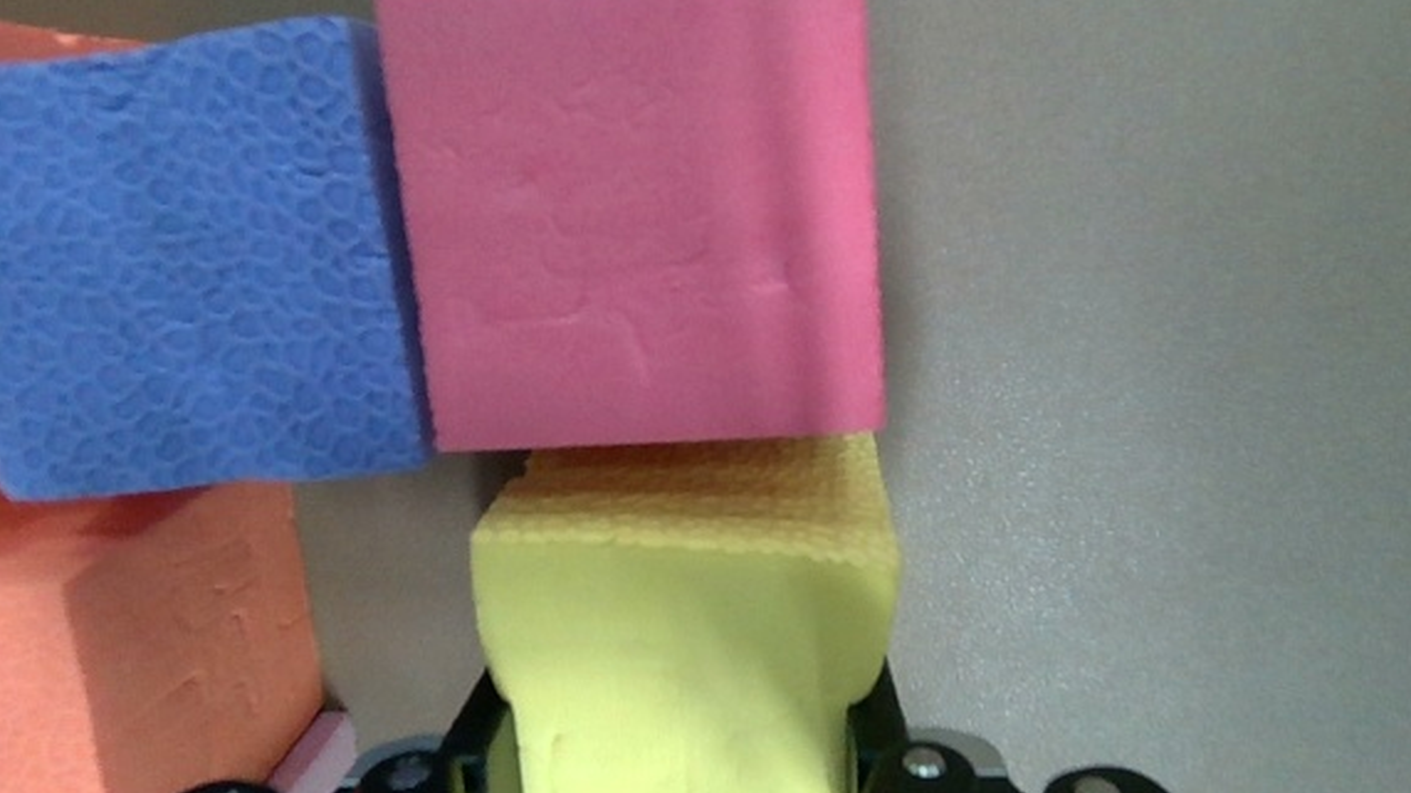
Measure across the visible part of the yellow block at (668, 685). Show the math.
Real span ≈ 5.2 cm
Opposite edges: (501, 696), (879, 672)
Span in pixels = sqrt((879 - 501)^2 + (696 - 672)^2) = 379 px
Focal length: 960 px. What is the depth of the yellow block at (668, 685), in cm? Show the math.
Distance = focal length * real span / span in pixels = 960 * 5.2 / 379 = 13.2 cm
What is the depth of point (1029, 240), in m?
0.18
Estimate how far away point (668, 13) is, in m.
0.11
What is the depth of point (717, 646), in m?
0.13
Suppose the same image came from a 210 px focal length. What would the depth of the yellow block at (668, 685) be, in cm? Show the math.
Distance = focal length * real span / span in pixels = 210 * 5.2 / 379 = 2.9 cm
